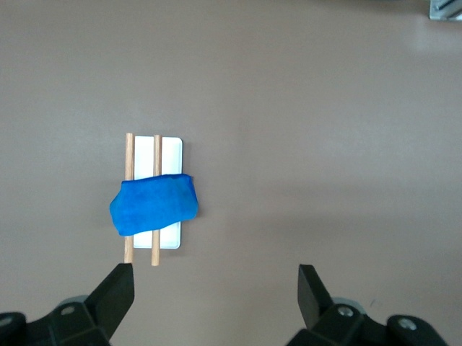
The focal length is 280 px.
whats the distance gripper tips -> the cloth at x=153, y=203
In millimeters, please.
352 mm
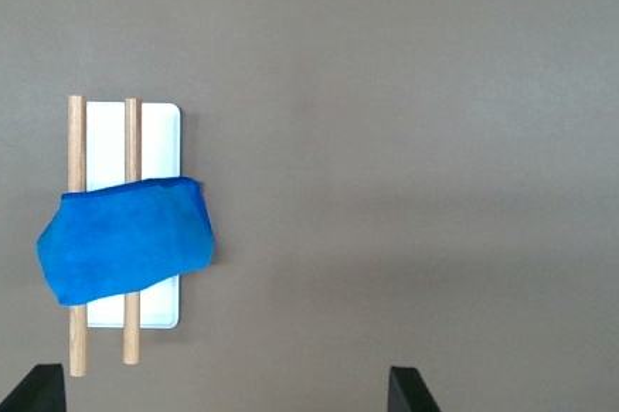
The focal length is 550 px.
whats the distance gripper tips -> the cloth at x=112, y=239
In millimeters, please.
326 mm
